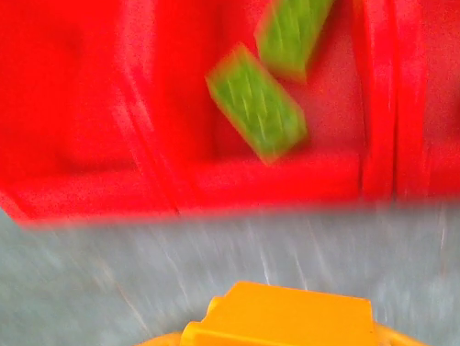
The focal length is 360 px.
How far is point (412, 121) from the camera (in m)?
0.15
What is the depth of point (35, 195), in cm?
22.1
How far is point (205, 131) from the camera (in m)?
0.22
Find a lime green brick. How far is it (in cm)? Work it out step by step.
Pixel: (258, 106)
Opposite edges: (233, 125), (279, 85)
Span in the image = √((279 − 233)² + (125 − 85)²) = 61 px
True span ≈ 3.6 cm
Distance from the camera = focal length × true span ÷ span in the image = 360 × 3.6 ÷ 61 = 21.2 cm
